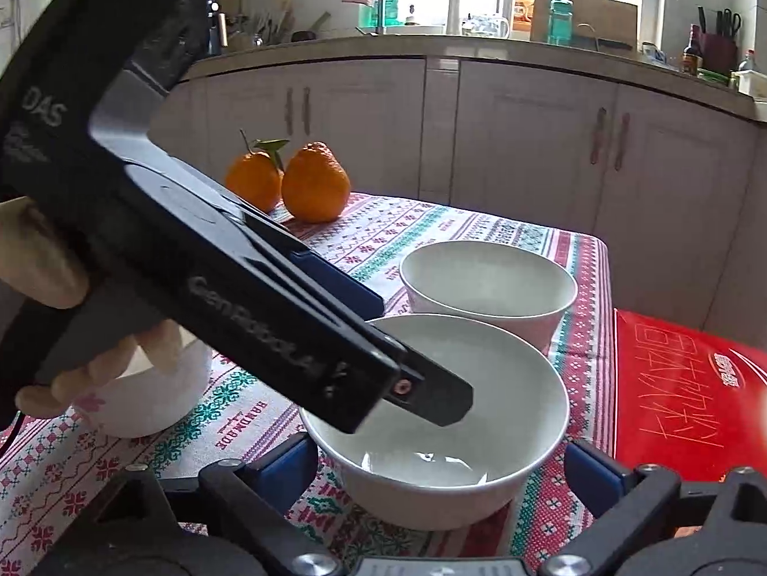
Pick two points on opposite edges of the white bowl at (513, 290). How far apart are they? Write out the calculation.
Actual size ≈ 10.6 cm
Edges: (402, 260), (565, 311)
Apparent size = √((565 - 402)² + (311 - 260)²) = 171 px
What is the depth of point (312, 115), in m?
1.04
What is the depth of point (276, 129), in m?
1.08
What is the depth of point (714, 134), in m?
0.79
